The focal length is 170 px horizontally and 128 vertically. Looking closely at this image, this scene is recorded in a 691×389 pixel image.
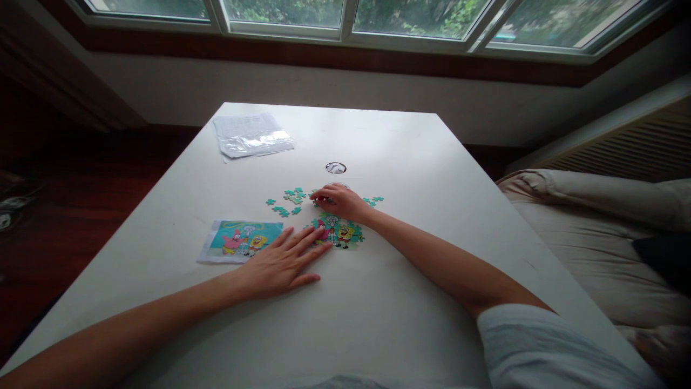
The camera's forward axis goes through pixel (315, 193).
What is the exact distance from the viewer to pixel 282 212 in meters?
0.391

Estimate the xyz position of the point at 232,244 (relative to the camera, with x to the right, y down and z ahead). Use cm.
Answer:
(-16.8, 13.7, 34.0)

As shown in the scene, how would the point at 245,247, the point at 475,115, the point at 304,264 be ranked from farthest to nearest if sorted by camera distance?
the point at 475,115 > the point at 245,247 > the point at 304,264

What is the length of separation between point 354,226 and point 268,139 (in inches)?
17.61

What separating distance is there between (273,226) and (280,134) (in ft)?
1.362

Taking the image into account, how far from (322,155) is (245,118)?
37.9 centimetres

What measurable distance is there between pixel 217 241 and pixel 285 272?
16.7cm

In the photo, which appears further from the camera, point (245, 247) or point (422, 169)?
point (422, 169)

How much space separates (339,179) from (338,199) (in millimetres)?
142

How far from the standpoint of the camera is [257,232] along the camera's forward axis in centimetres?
35.9

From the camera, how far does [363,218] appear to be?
1.071 feet

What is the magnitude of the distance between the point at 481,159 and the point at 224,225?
6.885 feet

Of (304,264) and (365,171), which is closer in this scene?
(304,264)

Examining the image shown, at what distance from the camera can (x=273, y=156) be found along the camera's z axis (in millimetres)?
508

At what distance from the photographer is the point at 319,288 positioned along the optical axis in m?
0.289

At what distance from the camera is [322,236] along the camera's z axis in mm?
352

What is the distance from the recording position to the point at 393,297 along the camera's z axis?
0.289 m

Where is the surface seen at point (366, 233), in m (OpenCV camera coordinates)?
(0.110, 0.115, 0.364)

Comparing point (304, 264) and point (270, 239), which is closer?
point (304, 264)

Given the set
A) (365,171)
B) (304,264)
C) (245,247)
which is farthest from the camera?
(365,171)

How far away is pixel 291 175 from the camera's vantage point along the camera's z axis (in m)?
0.462

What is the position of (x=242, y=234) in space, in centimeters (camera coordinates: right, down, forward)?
(-15.4, 11.5, 35.6)

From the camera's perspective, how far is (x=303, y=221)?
37.6 centimetres
